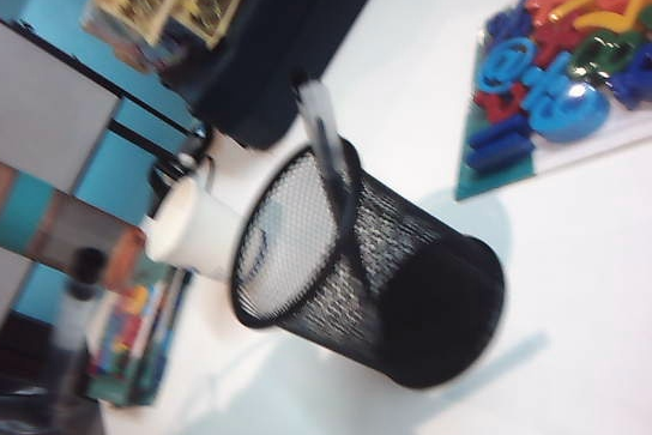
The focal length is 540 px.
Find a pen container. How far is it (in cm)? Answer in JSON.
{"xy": [357, 272], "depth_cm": 21.3}
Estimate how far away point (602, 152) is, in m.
0.24
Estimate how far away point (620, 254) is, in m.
0.21
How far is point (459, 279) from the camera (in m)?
0.24
